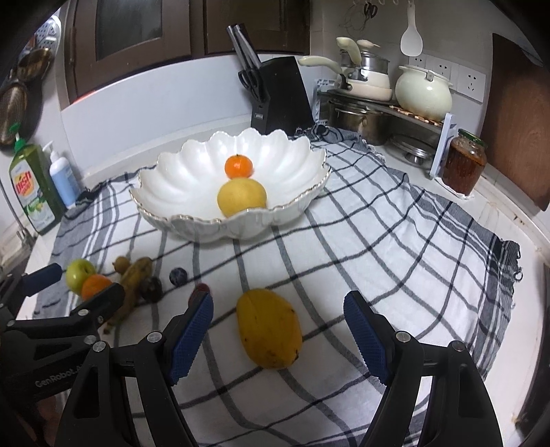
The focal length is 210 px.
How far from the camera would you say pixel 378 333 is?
0.073m

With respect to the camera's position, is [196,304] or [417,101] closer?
[196,304]

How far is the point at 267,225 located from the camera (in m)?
0.220

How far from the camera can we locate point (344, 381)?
5.49 inches

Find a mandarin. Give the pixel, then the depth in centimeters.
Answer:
(238, 166), 33.1 centimeters

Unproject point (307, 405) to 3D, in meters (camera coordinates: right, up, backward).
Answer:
(0.023, -0.134, -0.127)

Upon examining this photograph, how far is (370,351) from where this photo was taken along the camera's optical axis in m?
0.074

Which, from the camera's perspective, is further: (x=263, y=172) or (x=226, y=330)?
(x=263, y=172)

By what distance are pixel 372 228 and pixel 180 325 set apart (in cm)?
26.3

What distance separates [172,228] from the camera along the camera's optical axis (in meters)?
0.202

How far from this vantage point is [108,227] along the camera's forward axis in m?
0.282

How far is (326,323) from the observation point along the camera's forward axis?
180mm

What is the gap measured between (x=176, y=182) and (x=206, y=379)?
307 mm

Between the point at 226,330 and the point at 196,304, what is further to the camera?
the point at 226,330

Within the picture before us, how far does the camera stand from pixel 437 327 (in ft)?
0.529

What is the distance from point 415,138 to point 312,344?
629 millimetres

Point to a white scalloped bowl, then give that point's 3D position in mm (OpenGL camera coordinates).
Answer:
(165, 179), at (-190, 96, -313)

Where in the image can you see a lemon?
(241, 196)

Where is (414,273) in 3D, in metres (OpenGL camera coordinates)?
(0.163, -0.044, -0.214)

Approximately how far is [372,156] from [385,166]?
0.040 m
